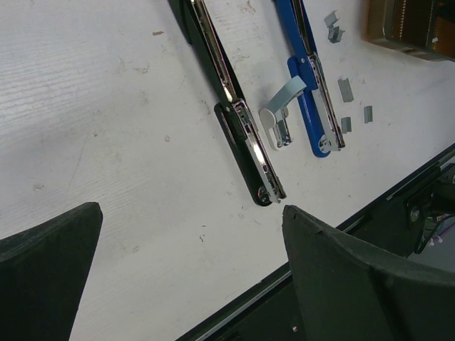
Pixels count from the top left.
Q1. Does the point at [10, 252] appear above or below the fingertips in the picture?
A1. Below.

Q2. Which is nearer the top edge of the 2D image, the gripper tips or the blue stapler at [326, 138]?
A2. The blue stapler at [326, 138].

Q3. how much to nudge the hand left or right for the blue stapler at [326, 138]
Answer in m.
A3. Right 0.180 m.

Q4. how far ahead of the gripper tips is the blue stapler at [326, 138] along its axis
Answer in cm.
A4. About 23.9 cm.

